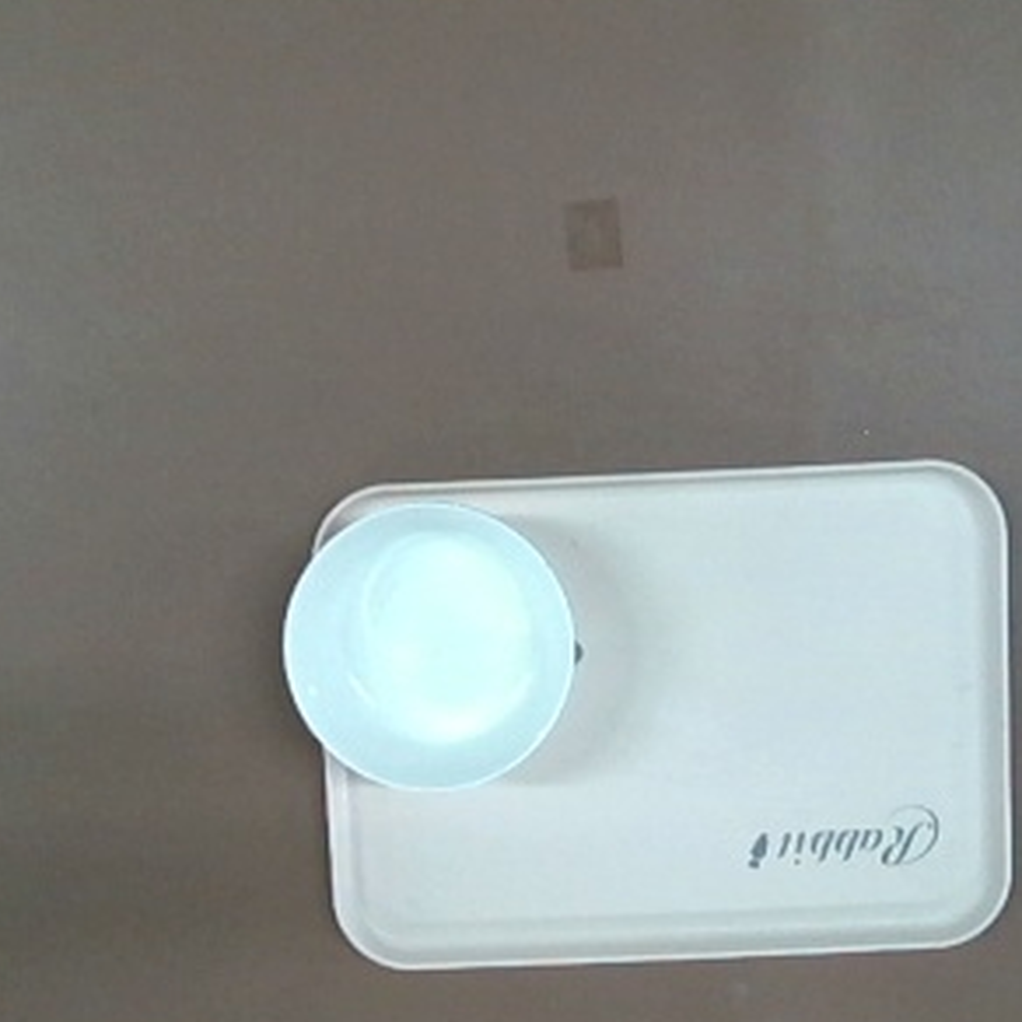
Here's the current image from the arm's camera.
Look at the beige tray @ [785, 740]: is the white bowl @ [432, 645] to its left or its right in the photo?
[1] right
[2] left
[2] left
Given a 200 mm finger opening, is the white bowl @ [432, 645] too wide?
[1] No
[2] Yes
[1] No
